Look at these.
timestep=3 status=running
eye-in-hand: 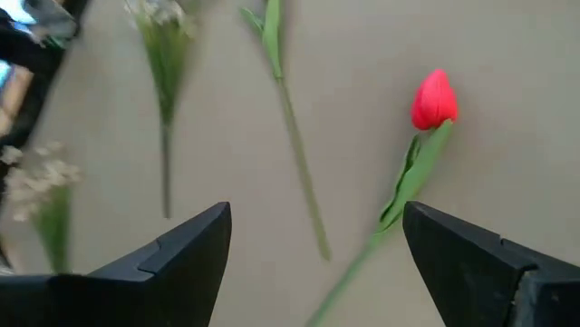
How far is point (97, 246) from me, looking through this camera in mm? 426
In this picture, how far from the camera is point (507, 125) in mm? 222
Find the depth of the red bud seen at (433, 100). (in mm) 216
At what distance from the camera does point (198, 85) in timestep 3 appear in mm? 358
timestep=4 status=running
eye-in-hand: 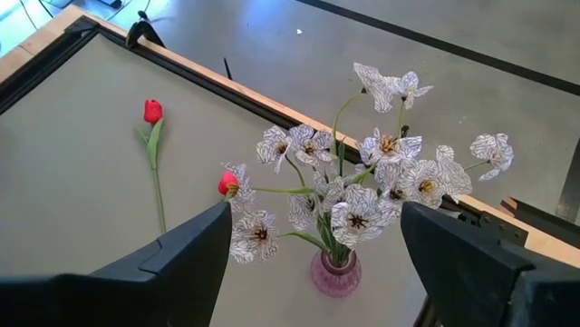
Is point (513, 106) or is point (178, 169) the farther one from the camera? point (513, 106)
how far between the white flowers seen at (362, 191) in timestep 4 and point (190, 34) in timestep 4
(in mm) 2219
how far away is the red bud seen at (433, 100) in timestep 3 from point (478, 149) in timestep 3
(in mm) 57
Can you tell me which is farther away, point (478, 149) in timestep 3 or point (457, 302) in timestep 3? point (478, 149) in timestep 3
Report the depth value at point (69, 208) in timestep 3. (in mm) 461
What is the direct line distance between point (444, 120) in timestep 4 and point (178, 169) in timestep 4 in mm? 1482
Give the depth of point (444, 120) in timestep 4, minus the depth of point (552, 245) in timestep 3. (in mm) 1371
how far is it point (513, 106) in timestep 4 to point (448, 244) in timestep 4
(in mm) 1925
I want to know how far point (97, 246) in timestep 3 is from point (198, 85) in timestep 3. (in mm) 284
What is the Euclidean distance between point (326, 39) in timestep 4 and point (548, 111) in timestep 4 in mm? 1318
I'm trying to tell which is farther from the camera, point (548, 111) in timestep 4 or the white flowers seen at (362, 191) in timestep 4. point (548, 111) in timestep 4
